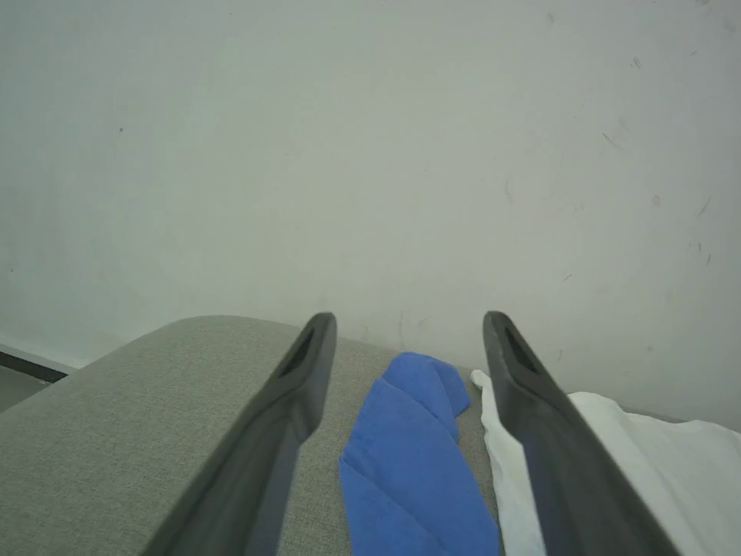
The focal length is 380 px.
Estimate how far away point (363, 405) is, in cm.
33.2
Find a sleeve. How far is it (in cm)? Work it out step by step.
Pixel: (413, 455)
Endpoints: (339, 474), (460, 452)
Apparent span = √((460 - 339)² + (474 - 452)²) = 123 px
Physical span ≈ 9.2 cm
Depth = focal length · physical span / apparent span = 380 · 9.2 / 123 = 28.4 cm
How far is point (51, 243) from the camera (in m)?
0.679
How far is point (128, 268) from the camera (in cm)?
67.0
